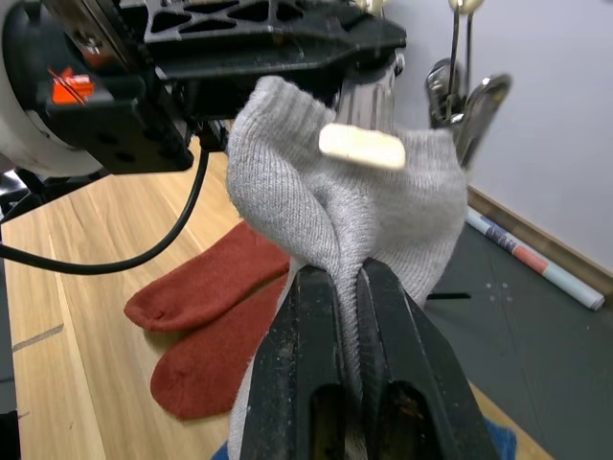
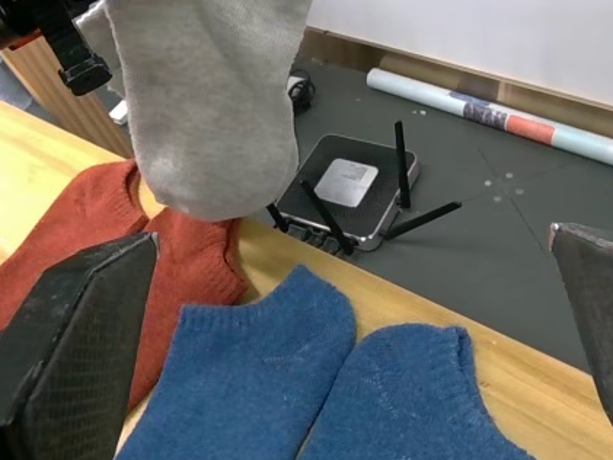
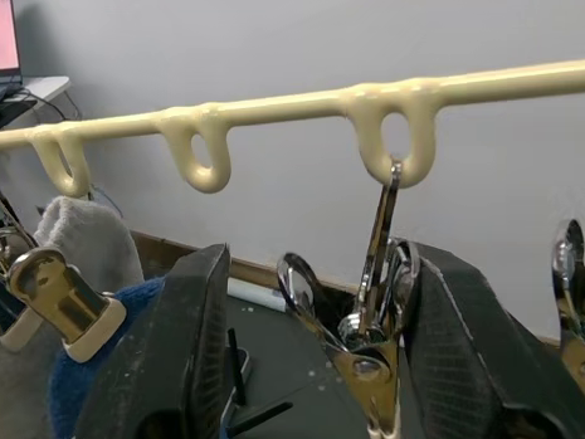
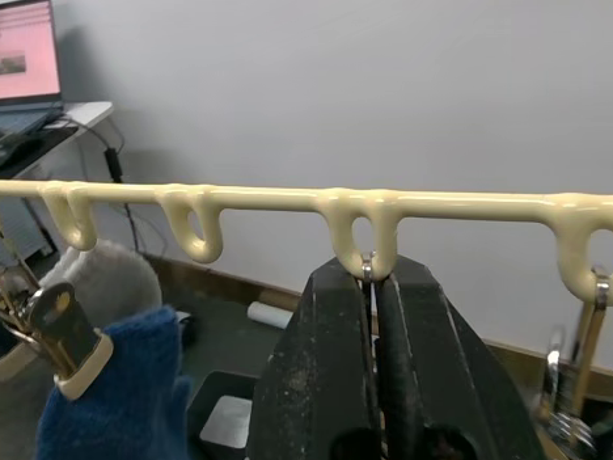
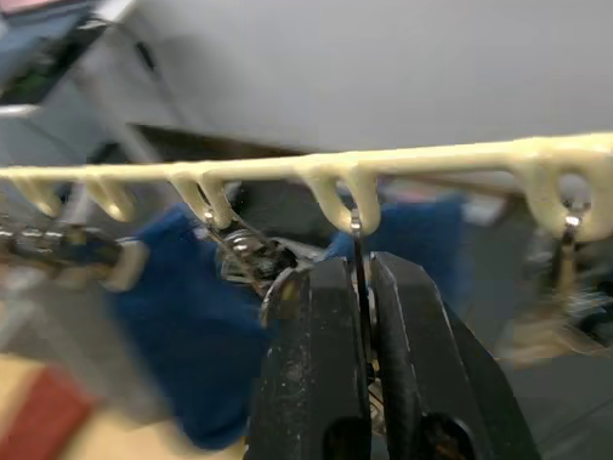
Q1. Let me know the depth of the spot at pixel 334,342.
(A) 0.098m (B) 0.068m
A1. B

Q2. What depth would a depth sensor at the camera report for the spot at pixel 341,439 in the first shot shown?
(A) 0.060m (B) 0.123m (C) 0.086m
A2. A

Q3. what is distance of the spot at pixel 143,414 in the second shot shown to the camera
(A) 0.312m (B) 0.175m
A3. A

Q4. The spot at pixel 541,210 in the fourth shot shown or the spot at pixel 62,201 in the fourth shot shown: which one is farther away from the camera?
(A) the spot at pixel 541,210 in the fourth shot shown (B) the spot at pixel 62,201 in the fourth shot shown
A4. B

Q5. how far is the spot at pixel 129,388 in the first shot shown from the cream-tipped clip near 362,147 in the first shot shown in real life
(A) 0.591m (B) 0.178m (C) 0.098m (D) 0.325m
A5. D

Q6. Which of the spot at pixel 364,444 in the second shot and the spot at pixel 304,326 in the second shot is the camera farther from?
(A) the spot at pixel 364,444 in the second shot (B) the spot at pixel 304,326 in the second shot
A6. B

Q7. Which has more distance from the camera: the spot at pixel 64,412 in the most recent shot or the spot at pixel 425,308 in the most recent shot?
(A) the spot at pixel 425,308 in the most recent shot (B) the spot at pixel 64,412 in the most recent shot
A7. B

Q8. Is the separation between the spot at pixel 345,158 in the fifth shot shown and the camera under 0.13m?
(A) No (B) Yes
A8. B

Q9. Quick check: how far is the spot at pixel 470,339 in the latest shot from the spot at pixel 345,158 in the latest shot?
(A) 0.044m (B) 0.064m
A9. A

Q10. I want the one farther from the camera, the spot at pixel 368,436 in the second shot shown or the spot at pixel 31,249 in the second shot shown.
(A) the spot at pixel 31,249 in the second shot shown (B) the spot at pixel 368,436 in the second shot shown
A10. A

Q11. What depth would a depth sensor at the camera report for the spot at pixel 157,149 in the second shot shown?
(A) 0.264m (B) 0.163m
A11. A

